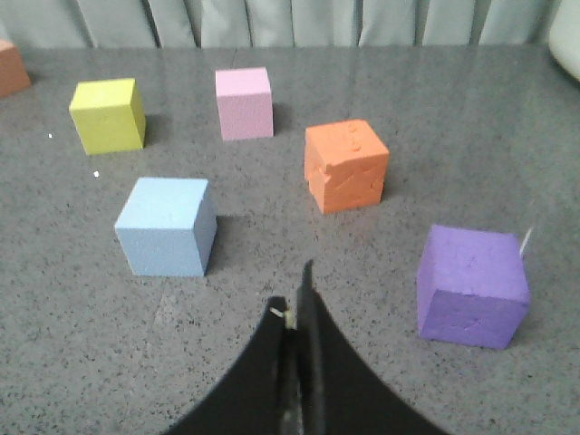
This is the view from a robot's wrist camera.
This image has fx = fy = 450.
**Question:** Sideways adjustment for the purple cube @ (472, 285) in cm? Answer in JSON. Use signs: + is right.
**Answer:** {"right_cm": 11.4}

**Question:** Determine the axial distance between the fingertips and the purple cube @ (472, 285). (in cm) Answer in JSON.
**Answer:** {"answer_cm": 15.3}

